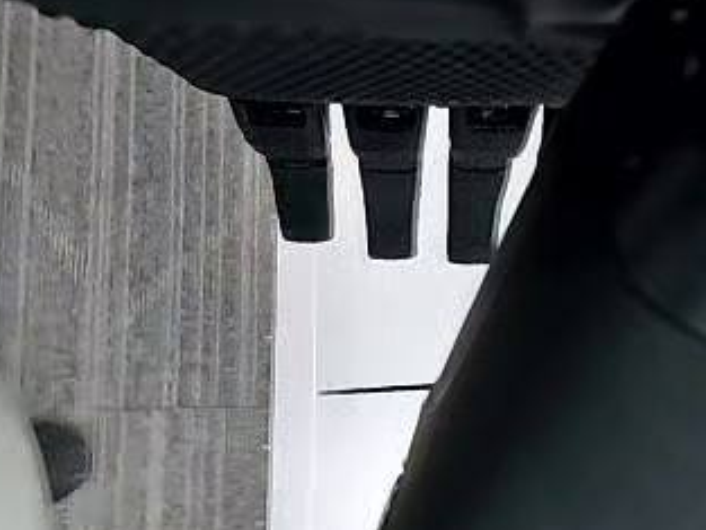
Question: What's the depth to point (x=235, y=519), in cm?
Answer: 63.0 cm

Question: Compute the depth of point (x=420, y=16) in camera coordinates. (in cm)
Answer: 5.8 cm

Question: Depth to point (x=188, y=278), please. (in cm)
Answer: 64.5 cm

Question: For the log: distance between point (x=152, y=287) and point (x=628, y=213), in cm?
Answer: 62.0 cm

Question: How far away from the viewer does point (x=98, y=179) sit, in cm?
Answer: 62.7 cm

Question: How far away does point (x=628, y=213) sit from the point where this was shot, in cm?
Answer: 4.3 cm

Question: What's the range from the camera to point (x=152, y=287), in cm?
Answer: 63.1 cm

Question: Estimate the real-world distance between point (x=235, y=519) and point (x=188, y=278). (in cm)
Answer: 22.8 cm

